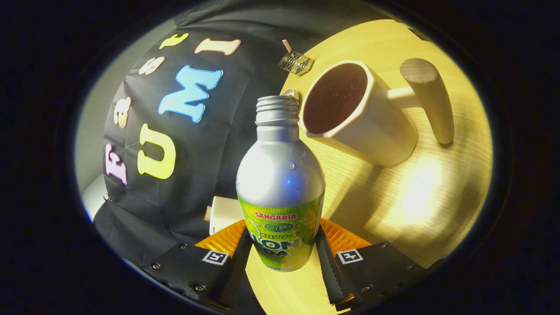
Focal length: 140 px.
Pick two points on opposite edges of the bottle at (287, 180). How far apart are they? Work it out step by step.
Physical size ≈ 5.9 cm
Edge pixels: (237, 196), (322, 170)
Apparent size = √((322 - 237)² + (196 - 170)²) = 89 px
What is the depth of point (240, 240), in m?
0.094
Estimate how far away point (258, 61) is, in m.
0.578
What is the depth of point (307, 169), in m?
0.084
